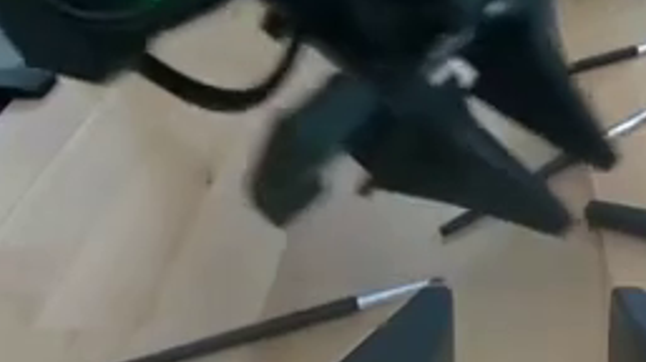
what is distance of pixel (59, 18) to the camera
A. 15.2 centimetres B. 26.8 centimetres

B.

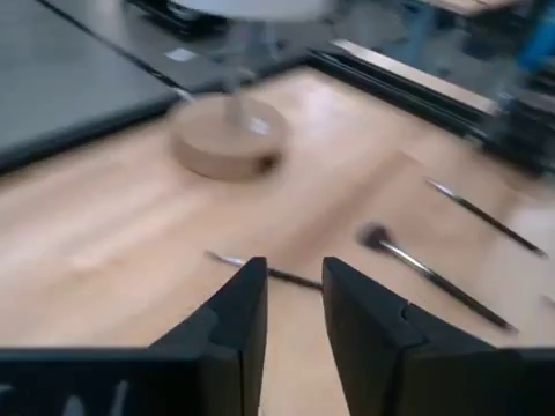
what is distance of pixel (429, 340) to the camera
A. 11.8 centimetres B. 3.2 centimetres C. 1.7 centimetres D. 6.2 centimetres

D.

